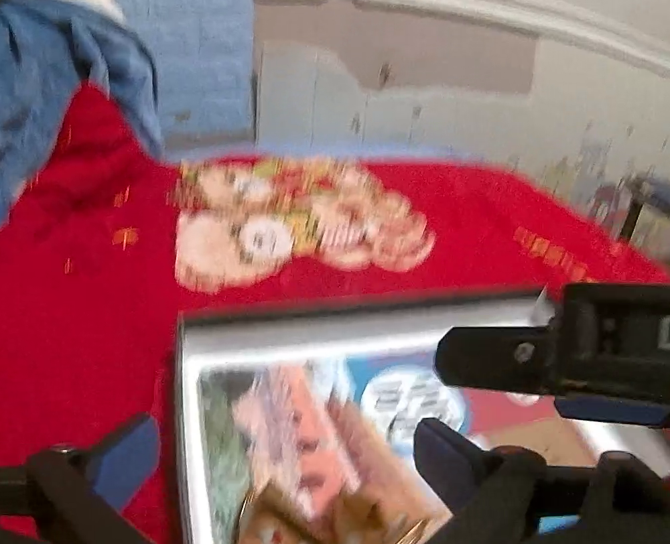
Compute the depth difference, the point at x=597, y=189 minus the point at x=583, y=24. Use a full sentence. Subtracting the depth of the point at x=583, y=24 from that of the point at x=597, y=189 gives 296 mm.
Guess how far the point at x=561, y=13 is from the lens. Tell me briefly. The depth of the point at x=561, y=13 is 1077 mm.
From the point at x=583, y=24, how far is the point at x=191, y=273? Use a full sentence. distance from the point at x=583, y=24 to the point at x=191, y=273 is roughly 1244 mm
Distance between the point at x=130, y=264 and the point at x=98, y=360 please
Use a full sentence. The Euclidean distance from the point at x=130, y=264 to the point at x=98, y=360 measures 140 mm.
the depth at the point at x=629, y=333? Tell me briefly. The point at x=629, y=333 sits 84 mm from the camera.
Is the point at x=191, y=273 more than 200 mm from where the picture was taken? Yes.
